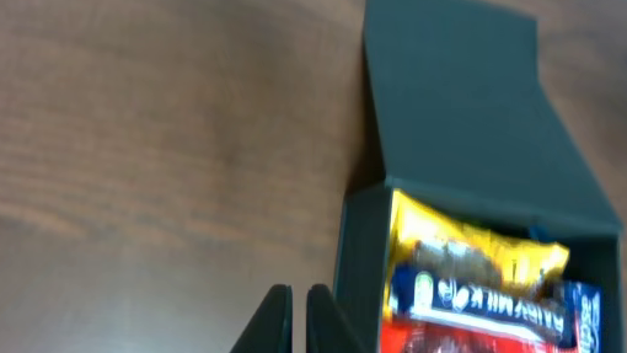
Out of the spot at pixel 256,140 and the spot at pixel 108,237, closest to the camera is the spot at pixel 108,237.
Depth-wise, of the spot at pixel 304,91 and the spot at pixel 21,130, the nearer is the spot at pixel 21,130.
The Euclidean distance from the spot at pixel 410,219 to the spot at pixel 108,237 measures 21 cm.
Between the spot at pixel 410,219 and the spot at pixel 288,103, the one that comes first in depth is the spot at pixel 410,219.
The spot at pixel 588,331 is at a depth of 30 cm.
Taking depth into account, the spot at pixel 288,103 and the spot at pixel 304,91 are 2 cm apart.
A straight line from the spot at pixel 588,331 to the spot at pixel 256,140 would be 29 cm long.
